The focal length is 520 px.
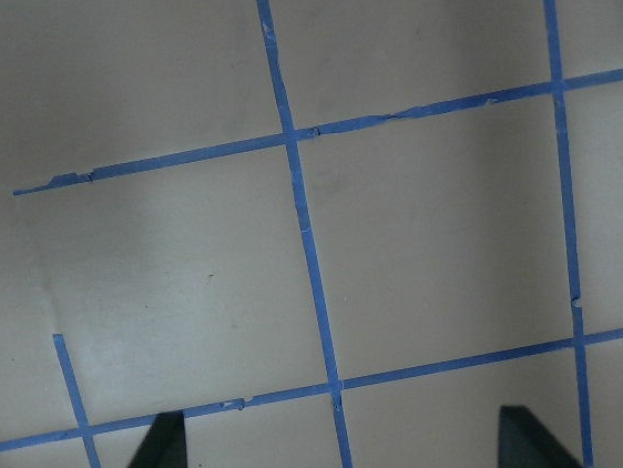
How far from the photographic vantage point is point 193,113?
0.45m

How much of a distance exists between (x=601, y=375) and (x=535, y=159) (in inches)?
8.87

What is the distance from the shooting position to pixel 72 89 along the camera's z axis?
1.447ft

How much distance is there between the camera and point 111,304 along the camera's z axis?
477 mm

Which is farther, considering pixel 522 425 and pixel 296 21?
pixel 296 21

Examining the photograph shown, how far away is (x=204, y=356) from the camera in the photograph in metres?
0.49

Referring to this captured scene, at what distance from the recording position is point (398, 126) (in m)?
0.46

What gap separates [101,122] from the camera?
447 millimetres

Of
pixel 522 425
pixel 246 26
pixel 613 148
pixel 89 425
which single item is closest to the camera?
pixel 522 425

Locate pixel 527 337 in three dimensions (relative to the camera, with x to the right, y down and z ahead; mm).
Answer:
(207, 100, 499)

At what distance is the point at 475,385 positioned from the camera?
0.51 metres

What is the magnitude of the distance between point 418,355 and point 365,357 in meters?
0.05

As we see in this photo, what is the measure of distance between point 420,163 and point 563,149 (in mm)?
129

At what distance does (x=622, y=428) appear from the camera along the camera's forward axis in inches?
20.50

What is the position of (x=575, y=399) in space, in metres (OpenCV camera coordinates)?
(0.261, 0.164, 0.513)

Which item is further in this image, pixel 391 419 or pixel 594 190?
pixel 391 419

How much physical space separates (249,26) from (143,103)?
113 millimetres

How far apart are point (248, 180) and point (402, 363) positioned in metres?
0.23

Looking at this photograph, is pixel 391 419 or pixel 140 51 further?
pixel 391 419

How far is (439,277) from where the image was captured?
48.4 centimetres

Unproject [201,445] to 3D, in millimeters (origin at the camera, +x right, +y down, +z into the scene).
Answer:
(-109, 209, 507)

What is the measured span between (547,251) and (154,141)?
1.218 ft

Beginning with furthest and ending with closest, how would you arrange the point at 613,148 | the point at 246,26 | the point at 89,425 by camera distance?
1. the point at 89,425
2. the point at 613,148
3. the point at 246,26
